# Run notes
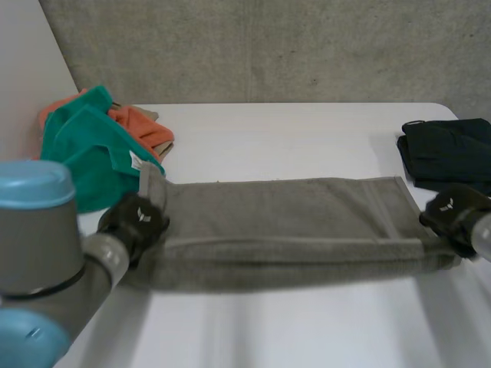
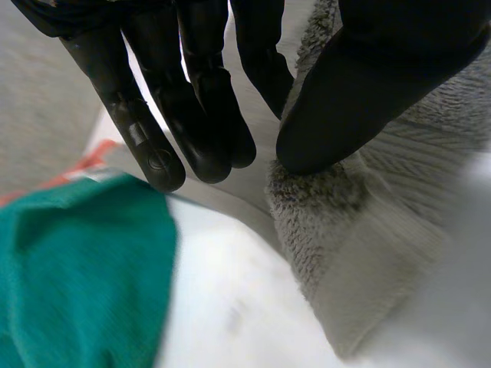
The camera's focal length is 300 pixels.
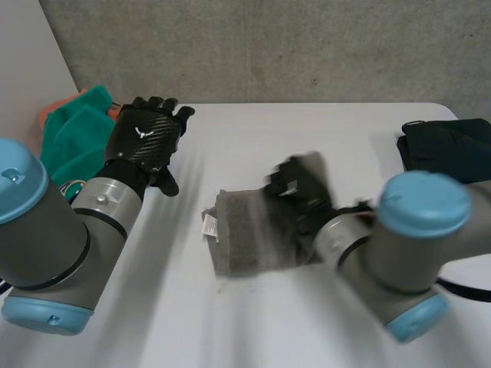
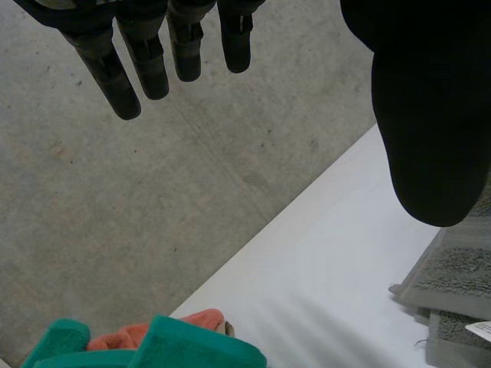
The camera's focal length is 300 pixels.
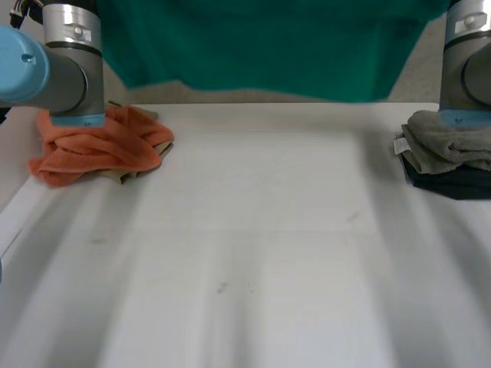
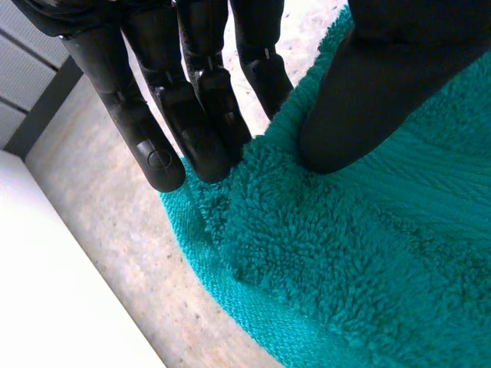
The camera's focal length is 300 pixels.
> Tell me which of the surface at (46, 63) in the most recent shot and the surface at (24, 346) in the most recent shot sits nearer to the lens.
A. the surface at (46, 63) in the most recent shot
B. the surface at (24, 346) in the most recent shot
B. the surface at (24, 346) in the most recent shot
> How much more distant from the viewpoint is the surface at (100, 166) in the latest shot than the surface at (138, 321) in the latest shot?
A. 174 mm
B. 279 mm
B. 279 mm
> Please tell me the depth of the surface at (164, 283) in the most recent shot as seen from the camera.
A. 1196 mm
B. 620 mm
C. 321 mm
B. 620 mm
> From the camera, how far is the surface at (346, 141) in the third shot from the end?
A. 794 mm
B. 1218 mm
A. 794 mm
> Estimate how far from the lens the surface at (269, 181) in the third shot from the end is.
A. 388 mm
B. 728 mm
B. 728 mm
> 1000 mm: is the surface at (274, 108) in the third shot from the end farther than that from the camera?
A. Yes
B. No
B. No
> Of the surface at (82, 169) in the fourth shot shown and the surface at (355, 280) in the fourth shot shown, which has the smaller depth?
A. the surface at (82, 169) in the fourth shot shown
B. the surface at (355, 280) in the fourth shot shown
B. the surface at (355, 280) in the fourth shot shown
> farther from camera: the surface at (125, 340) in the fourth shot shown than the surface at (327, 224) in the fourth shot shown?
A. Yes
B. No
B. No
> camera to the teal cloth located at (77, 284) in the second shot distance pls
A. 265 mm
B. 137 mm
A. 265 mm
